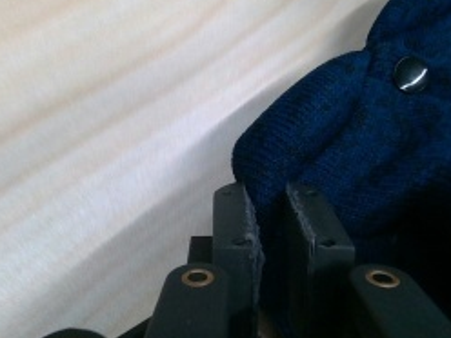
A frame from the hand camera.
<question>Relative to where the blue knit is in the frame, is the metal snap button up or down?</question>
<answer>Up</answer>
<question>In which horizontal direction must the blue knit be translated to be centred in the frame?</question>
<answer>Left</answer>
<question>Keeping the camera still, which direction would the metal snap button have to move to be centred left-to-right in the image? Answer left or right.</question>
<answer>Left</answer>
